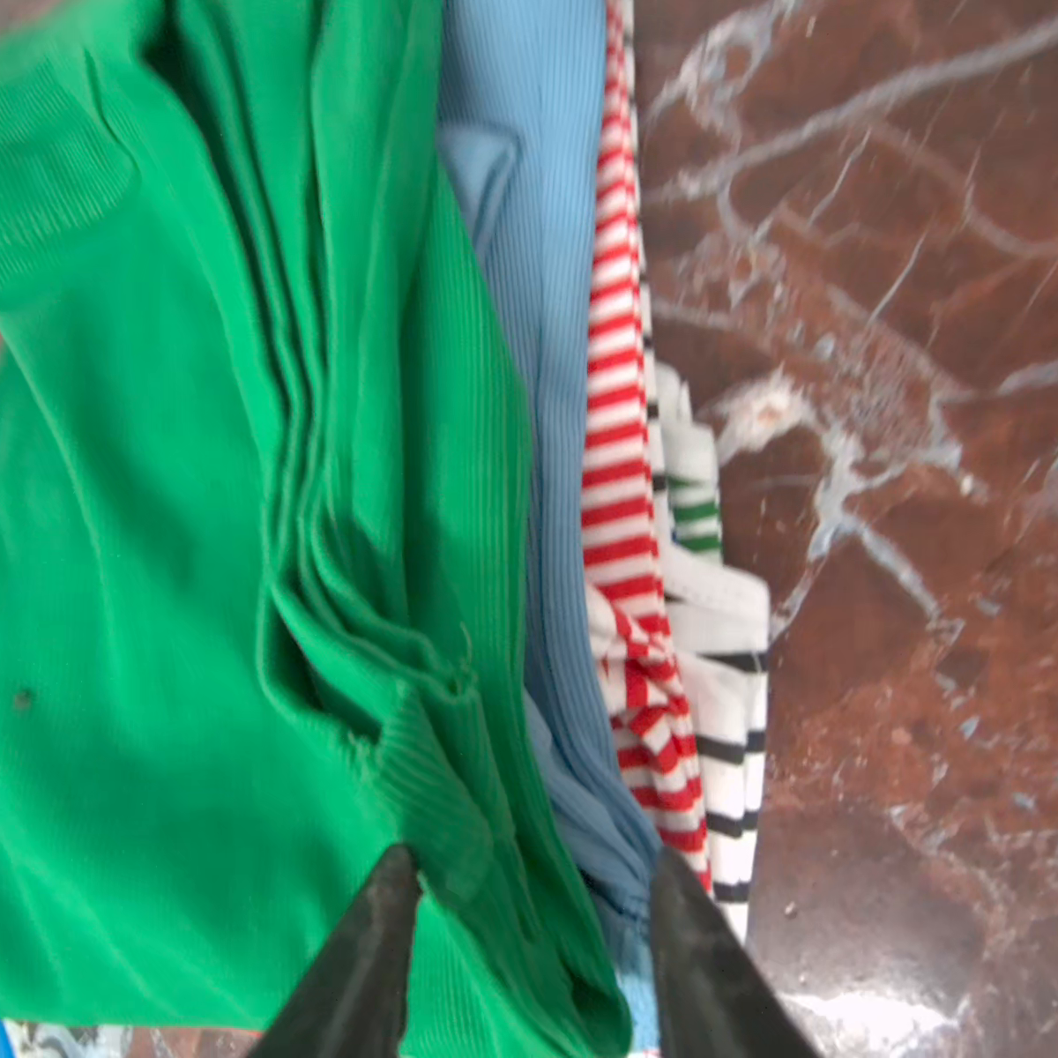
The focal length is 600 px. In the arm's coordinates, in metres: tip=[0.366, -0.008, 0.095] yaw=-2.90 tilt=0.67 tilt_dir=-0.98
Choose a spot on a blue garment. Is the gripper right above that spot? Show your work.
Blue garment: at (540, 366)
Where the gripper would land: (570, 810)
Gap right in the picture ~ -0.008 m
Gap up in the picture ~ 0.097 m
Picture right, in the arm's axes = (cos(yaw), sin(yaw)) = (cos(-2.90), sin(-2.90)) = (-0.971, -0.239)
Picture up, in the arm's axes = (-sin(yaw), cos(yaw)) = (0.239, -0.971)
Move = gap right * picture right + gap up * picture up = -0.008 * (-0.971, -0.239) + 0.097 * (0.239, -0.971) = (0.031, -0.092) m
Target = tip + move = (0.366, -0.008) + (0.031, -0.092) = (0.397, -0.100) m
Distance to move = sqrt(0.031**2 + (-0.092)**2) = 0.097 m
Lined up (within 0.02 m)? 0.097 >= 0.02, so no
